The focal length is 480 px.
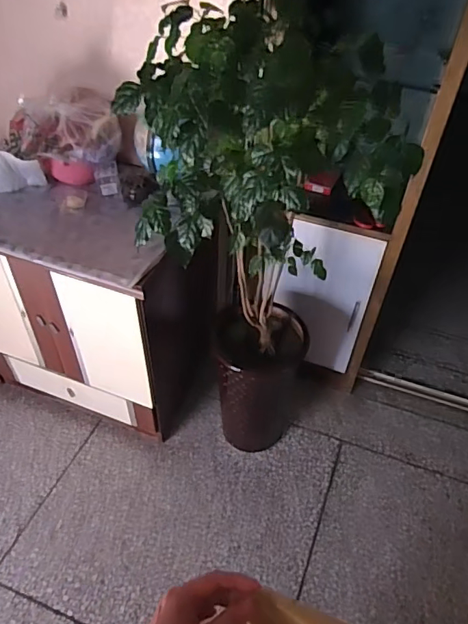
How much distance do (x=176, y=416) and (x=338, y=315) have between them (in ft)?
2.12

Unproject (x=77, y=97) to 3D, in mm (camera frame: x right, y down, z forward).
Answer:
(-441, -592, 1402)

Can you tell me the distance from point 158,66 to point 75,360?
87.5 centimetres

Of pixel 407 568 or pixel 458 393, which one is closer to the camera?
pixel 407 568

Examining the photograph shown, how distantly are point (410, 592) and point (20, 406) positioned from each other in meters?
1.36

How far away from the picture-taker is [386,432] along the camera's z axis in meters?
1.67

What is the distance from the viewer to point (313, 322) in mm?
1654

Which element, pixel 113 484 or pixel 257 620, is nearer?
pixel 257 620

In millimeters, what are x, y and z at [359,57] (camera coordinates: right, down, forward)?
(237, -476, 963)

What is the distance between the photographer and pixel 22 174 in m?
1.35

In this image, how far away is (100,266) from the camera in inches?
45.82

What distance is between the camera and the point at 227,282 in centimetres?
170.5

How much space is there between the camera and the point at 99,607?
121.0cm

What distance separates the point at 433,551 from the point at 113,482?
3.225 feet

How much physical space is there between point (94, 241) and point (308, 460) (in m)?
0.97

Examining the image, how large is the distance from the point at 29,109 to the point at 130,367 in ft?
2.46

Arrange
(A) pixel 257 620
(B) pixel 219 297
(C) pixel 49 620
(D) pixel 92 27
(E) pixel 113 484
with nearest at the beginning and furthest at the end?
(A) pixel 257 620, (C) pixel 49 620, (D) pixel 92 27, (E) pixel 113 484, (B) pixel 219 297

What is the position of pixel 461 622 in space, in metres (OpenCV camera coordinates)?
(0.605, 0.833, 1.239)

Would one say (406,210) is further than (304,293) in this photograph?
No

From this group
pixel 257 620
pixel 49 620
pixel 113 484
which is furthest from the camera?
pixel 113 484

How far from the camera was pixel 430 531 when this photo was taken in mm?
1420

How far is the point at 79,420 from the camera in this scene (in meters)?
1.63

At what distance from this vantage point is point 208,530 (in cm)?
139.3
